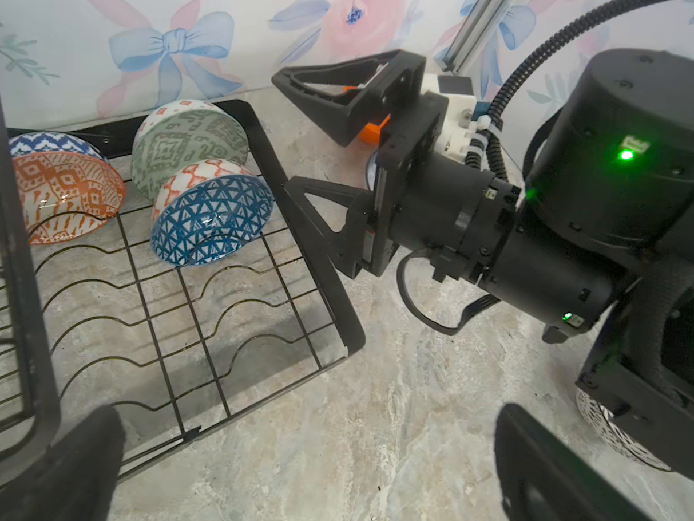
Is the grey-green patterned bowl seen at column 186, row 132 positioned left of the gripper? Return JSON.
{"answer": true}
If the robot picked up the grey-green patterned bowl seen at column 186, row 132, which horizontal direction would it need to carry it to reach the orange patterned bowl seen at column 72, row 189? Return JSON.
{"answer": "left"}
